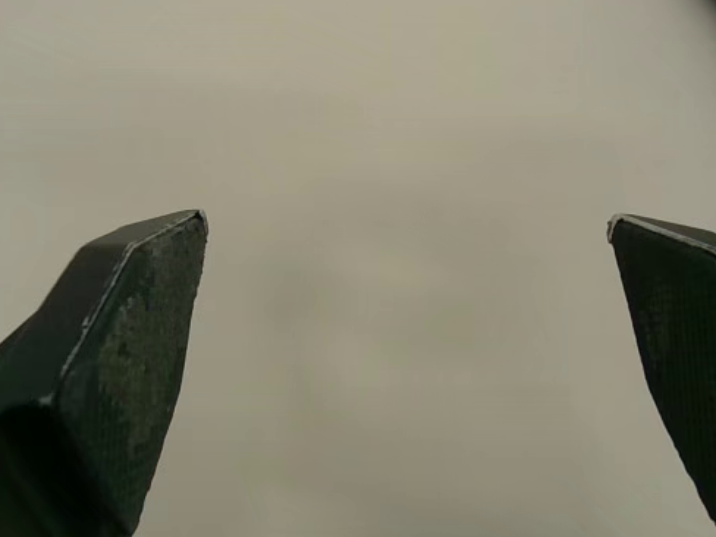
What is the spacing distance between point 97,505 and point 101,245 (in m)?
0.030

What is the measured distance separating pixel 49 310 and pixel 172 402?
25 millimetres

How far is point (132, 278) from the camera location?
6.8cm

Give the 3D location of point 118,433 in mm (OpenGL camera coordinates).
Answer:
(-27, -18, -65)

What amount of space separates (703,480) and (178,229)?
7.8cm

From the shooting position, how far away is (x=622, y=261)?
3.67 inches

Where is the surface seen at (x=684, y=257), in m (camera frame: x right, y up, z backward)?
(0.043, 0.001, -0.074)

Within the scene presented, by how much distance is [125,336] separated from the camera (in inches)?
2.63

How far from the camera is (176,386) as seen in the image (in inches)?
3.33

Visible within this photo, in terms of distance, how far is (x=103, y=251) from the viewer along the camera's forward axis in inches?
2.75

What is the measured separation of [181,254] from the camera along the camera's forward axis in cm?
8.7

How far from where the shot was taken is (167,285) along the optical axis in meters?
0.080

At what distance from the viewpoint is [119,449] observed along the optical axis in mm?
66

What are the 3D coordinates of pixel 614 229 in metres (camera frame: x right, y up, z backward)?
(0.044, 0.007, -0.096)

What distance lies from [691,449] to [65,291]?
3.09 inches

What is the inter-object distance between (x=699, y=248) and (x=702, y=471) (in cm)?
2.8

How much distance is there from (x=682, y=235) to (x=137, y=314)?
0.072m

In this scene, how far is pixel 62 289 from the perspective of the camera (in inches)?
2.56
